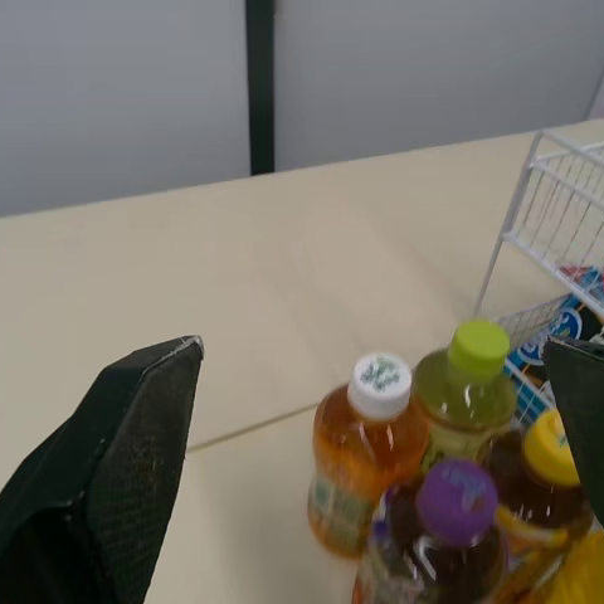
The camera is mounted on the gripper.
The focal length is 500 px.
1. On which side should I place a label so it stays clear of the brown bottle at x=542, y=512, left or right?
Left
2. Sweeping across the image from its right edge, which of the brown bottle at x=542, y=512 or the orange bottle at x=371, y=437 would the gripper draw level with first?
The brown bottle
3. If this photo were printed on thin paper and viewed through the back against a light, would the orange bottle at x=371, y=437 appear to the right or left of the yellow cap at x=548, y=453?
Right
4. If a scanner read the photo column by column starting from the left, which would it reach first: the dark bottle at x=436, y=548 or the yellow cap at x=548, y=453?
The dark bottle
